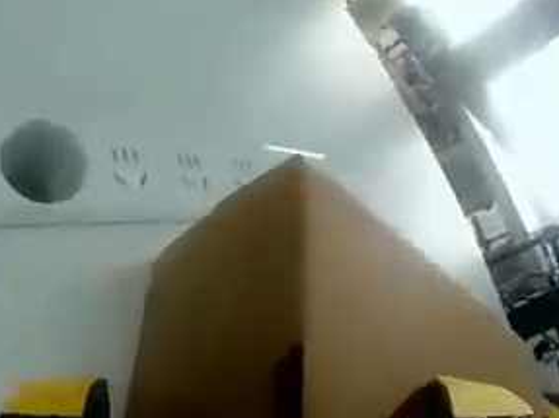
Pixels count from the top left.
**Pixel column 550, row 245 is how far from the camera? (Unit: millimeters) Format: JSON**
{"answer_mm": 1444}

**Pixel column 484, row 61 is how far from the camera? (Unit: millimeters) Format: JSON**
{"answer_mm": 3875}

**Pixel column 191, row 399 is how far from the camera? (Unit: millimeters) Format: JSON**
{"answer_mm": 109}

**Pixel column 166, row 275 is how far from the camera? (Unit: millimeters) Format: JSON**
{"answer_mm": 165}

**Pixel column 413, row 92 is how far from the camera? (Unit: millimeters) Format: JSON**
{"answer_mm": 2847}

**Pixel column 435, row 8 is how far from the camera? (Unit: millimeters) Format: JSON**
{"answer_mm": 4074}

